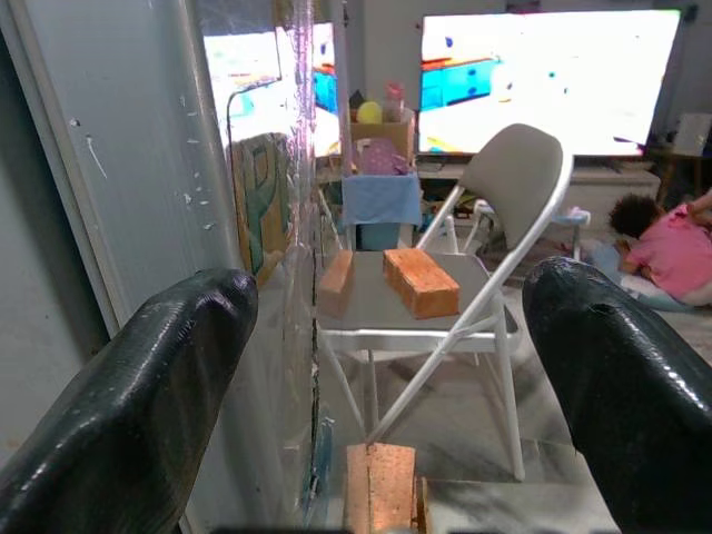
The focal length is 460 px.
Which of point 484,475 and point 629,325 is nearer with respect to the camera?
point 629,325

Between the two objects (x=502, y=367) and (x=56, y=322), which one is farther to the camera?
(x=502, y=367)

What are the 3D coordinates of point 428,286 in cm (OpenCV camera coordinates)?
(14.3, 4.1, 91.3)

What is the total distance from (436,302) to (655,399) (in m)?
0.855

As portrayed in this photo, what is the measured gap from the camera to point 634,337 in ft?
0.221

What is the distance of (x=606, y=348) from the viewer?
0.233 feet

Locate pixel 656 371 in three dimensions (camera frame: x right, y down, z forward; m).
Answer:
(0.041, 0.015, 0.062)

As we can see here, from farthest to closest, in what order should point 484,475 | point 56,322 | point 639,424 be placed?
point 484,475 > point 56,322 > point 639,424

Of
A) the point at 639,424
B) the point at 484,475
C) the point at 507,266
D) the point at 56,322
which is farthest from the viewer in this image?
the point at 484,475

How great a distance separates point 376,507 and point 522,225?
1.842 feet

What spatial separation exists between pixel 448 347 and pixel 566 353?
0.811 meters

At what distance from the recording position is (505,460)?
1067mm

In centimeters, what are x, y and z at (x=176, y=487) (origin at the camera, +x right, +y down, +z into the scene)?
(-2.9, 3.6, 7.3)

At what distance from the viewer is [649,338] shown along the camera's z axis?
0.066m

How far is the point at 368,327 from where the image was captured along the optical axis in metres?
0.892

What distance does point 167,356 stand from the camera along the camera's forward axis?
0.214 ft

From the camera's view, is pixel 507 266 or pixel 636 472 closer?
pixel 636 472

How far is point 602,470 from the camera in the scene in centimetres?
7.6

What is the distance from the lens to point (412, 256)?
40.08 inches

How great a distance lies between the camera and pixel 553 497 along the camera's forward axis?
0.981 metres

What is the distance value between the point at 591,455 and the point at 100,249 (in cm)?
11.3
